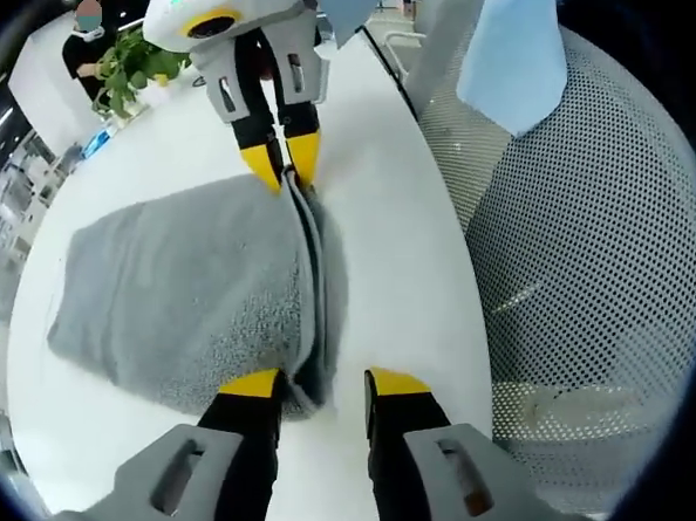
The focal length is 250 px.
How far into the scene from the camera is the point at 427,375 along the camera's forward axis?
0.12 m

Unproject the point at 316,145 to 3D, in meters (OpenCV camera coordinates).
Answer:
(-0.020, -0.078, 0.156)

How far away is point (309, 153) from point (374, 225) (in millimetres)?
67

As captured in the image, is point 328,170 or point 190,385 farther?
point 328,170

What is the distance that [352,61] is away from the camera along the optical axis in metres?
0.35

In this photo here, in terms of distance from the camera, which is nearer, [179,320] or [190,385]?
[190,385]

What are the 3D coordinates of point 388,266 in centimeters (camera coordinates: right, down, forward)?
(2.5, 0.4, 15.4)

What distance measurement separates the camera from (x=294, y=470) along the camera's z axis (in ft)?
0.33

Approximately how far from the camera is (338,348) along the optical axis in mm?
133

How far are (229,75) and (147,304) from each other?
18.3cm

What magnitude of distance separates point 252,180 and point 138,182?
0.23 meters

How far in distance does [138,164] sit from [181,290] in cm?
32.4

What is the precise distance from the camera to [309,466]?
101mm

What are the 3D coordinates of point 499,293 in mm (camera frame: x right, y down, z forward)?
(99, 21, 140)

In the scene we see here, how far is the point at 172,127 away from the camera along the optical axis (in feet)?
1.08

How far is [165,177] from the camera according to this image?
24.0 centimetres

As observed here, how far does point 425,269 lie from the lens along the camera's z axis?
150 mm

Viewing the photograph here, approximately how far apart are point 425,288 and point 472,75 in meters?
0.16

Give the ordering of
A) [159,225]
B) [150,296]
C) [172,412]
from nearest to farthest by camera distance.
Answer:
[172,412], [150,296], [159,225]

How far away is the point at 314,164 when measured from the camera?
0.17 meters

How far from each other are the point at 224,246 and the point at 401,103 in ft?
0.81

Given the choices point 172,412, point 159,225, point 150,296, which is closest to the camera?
point 172,412

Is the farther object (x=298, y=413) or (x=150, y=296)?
(x=150, y=296)
